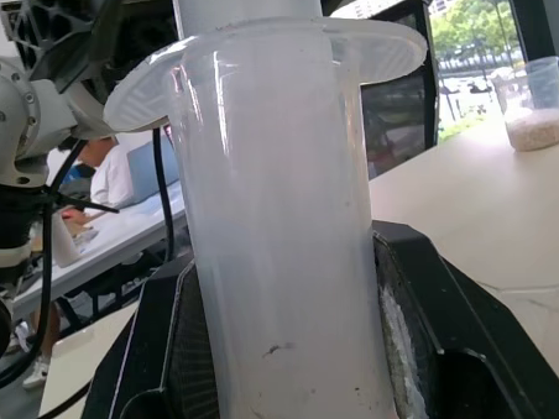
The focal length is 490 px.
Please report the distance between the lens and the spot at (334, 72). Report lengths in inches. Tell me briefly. The spot at (334, 72) has a depth from the camera of 3.2 in.
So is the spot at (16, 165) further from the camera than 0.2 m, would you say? Yes
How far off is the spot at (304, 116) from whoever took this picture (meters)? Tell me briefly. In camera coordinates, the spot at (304, 116) has a depth of 0.079 m.
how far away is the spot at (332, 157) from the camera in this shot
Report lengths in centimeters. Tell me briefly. The spot at (332, 157) appears at a camera distance of 8.0 cm.
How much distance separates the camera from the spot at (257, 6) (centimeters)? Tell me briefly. The spot at (257, 6) appears at a camera distance of 8.5 cm.
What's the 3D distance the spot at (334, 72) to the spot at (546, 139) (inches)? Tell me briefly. The real-world distance between the spot at (334, 72) and the spot at (546, 139) is approximately 24.7 in.
